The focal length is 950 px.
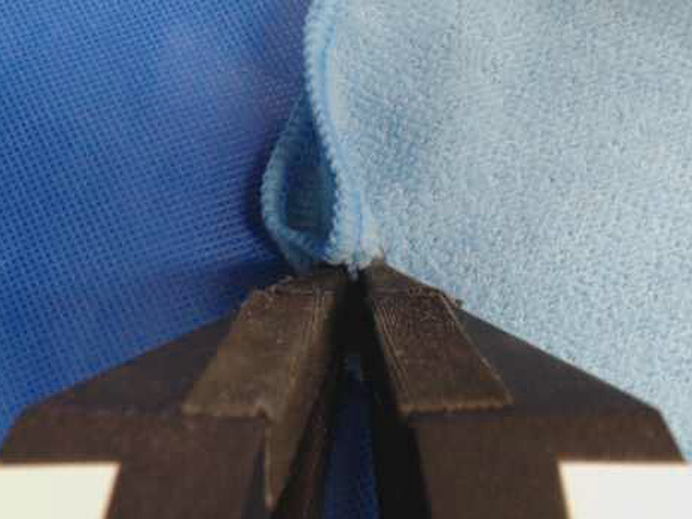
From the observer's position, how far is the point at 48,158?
0.155 meters

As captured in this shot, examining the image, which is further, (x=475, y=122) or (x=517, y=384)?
(x=475, y=122)

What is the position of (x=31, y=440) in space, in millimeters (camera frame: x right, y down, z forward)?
(-25, 14, 75)

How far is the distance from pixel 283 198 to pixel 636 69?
0.067 meters

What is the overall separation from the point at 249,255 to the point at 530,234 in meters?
0.049

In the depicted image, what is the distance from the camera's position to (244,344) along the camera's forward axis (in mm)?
103

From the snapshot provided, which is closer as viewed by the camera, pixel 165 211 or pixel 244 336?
pixel 244 336

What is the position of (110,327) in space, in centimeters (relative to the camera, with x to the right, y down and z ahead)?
(-3.7, 1.1, 15.0)

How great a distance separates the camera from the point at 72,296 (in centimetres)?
14.7

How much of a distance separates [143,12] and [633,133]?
88 mm

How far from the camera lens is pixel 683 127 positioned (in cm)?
16.7

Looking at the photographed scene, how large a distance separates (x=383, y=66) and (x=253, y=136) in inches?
1.05

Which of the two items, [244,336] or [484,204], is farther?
[484,204]

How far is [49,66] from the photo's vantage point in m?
0.160

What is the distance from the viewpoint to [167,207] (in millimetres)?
152

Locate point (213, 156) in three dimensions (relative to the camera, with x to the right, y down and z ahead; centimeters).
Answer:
(-2.2, -1.7, 15.4)

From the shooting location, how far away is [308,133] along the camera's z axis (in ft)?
0.547

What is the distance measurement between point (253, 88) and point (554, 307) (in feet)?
0.206

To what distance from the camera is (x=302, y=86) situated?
17.2cm

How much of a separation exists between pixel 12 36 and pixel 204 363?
94 millimetres

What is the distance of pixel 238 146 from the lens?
0.161m
